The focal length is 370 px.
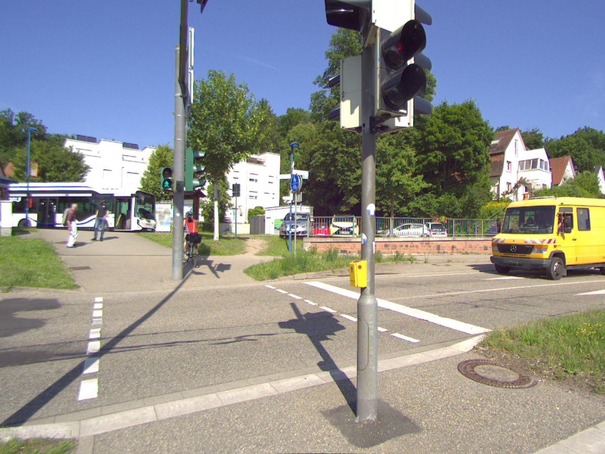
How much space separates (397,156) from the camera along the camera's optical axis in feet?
67.5

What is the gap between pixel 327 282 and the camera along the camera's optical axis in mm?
9249

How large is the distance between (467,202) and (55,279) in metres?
32.4

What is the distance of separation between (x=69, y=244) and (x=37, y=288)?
6.88 metres

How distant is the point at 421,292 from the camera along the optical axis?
796 cm

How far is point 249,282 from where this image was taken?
9.19 metres

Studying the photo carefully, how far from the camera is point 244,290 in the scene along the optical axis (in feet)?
26.4

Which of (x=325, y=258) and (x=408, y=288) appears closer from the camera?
(x=408, y=288)

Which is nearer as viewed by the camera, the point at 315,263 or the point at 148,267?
the point at 148,267

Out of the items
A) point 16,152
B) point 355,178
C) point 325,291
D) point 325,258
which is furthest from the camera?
point 16,152

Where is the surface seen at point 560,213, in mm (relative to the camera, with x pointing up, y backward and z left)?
(430, -11827, -8505)

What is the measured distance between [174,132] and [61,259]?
4.91 m

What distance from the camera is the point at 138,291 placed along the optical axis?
7864mm

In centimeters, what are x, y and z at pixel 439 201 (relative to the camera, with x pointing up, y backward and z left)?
(237, -3558, -1332)

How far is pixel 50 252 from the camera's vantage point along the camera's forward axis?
39.8 feet

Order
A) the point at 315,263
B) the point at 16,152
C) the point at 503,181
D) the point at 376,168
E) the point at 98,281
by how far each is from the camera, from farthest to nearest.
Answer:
1. the point at 503,181
2. the point at 16,152
3. the point at 376,168
4. the point at 315,263
5. the point at 98,281

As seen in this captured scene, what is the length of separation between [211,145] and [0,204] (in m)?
9.27

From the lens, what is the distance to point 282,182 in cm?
7275

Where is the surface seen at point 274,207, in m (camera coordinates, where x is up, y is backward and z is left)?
(2.30, -47.44, 3.52)

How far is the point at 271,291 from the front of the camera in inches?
320

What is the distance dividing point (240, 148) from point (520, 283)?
1223 cm

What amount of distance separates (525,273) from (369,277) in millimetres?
5490

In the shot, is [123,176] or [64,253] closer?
[64,253]
